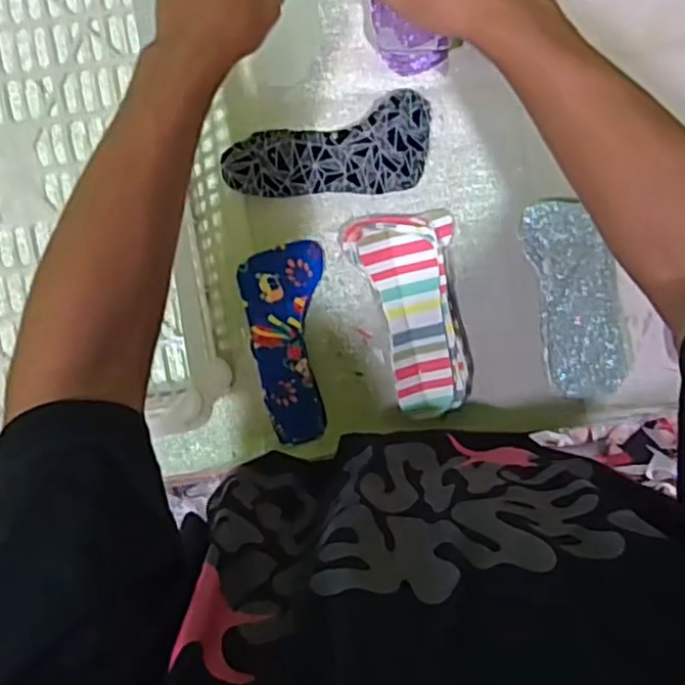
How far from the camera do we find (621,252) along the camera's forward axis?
421mm

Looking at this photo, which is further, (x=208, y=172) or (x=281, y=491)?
(x=208, y=172)

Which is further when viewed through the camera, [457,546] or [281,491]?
[281,491]

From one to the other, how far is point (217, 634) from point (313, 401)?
1.139 ft

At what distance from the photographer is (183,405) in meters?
0.504

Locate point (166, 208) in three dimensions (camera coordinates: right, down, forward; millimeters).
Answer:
(-102, -78, 405)

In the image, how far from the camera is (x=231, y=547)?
367 millimetres

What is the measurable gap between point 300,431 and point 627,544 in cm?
37.5

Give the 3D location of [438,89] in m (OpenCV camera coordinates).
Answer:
(0.085, -0.225, 0.620)

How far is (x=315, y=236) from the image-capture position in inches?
25.02

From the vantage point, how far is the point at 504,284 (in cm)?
64.0

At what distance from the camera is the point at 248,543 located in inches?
15.45

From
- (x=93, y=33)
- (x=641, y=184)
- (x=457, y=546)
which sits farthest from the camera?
(x=93, y=33)

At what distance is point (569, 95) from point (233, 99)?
0.315m

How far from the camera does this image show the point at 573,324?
612 millimetres

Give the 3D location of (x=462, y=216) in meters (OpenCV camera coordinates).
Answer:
(0.110, -0.115, 0.636)

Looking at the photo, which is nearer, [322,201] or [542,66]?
[542,66]

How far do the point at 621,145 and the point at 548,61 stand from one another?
0.221 ft

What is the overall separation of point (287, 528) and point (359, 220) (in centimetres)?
29.9

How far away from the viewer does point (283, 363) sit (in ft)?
2.099

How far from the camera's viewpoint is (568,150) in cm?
42.6

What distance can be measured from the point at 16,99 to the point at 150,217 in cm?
31.5

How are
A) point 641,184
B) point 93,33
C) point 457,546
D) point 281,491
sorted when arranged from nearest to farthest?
point 457,546 → point 641,184 → point 281,491 → point 93,33
